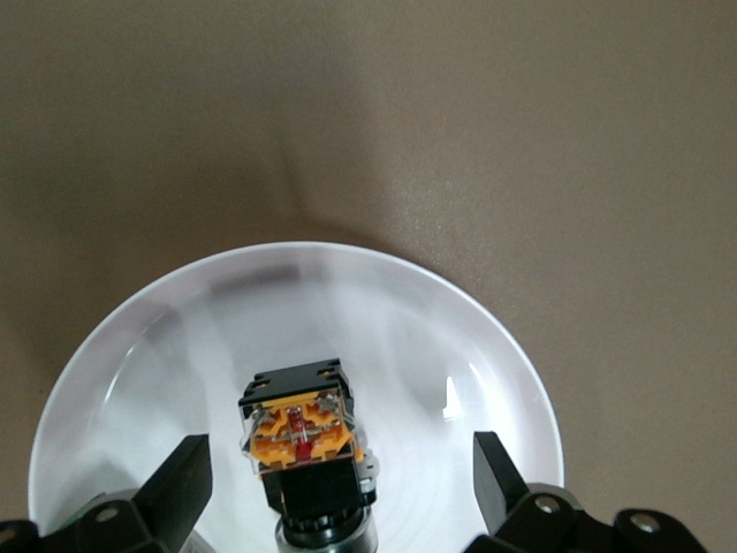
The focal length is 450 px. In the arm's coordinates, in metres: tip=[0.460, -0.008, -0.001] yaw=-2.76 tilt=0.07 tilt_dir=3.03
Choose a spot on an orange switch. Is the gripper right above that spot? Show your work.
Orange switch: at (301, 444)
Where the gripper would land: (341, 440)
Gap right in the image ≈ -0.012 m
Gap up in the image ≈ 0.010 m
Image right, in the arm's axes = (cos(yaw), sin(yaw)) = (cos(-2.76), sin(-2.76)) = (-0.928, -0.372)
Image up, in the arm's axes = (-sin(yaw), cos(yaw)) = (0.372, -0.928)
Move = gap right × image right + gap up × image up = -0.012 × (-0.928, -0.372) + 0.010 × (0.372, -0.928) = (0.015, -0.005) m
Target = tip + move = (0.460, -0.008) + (0.015, -0.005) = (0.475, -0.013) m
Length of the move = √(0.015² + (-0.005)²) = 0.016 m
Lined up (within 0.02 m)? 0.016 < 0.02, so yes
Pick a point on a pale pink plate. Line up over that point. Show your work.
Pale pink plate: at (139, 379)
Where the gripper would land: (341, 440)
Gap right in the image ≈ -0.072 m
Gap up in the image ≈ 0.025 m
Image right, in the arm's axes = (cos(yaw), sin(yaw)) = (cos(-2.76), sin(-2.76)) = (-0.928, -0.372)
Image up, in the arm's axes = (-sin(yaw), cos(yaw)) = (0.372, -0.928)
Move = gap right × image right + gap up × image up = -0.072 × (-0.928, -0.372) + 0.025 × (0.372, -0.928) = (0.076, 0.004) m
Target = tip + move = (0.460, -0.008) + (0.076, 0.004) = (0.536, -0.004) m
Length of the move = √(0.076² + 0.004²) = 0.076 m
Already lined up (within 0.02 m)? 0.076 ≥ 0.02, so no
